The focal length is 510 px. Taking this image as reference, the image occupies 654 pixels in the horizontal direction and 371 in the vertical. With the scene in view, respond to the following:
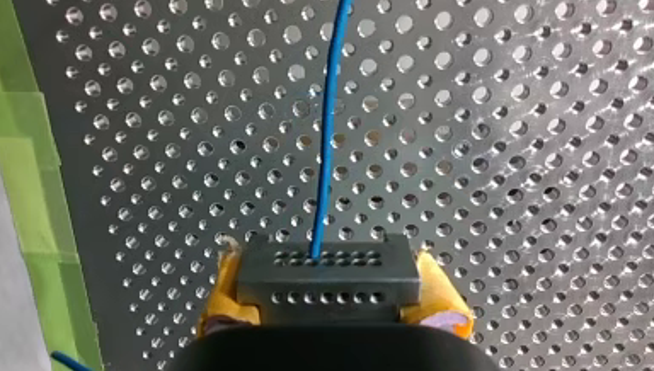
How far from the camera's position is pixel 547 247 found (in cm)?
31.3

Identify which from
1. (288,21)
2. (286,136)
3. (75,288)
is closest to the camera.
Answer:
(288,21)

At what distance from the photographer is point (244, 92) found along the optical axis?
295 millimetres

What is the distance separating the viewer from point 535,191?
0.30 m

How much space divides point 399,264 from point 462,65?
0.611ft

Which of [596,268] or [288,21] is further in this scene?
[596,268]

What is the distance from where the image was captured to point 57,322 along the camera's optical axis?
0.36 m

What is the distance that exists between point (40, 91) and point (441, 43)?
232mm

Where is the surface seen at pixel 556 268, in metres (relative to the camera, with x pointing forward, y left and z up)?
(0.317, -0.141, -0.051)

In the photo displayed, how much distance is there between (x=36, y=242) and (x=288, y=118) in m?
0.19

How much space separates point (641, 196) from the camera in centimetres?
29.7

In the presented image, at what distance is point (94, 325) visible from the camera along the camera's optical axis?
14.18 inches

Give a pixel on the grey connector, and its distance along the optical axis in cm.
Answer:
[327,273], 11.9 cm

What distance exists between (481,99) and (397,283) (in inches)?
7.68

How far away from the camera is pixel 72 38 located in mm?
289

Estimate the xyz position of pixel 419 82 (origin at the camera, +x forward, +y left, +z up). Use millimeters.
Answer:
(284, -51, 56)

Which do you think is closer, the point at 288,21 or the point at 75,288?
the point at 288,21

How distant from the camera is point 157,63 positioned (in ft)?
0.95
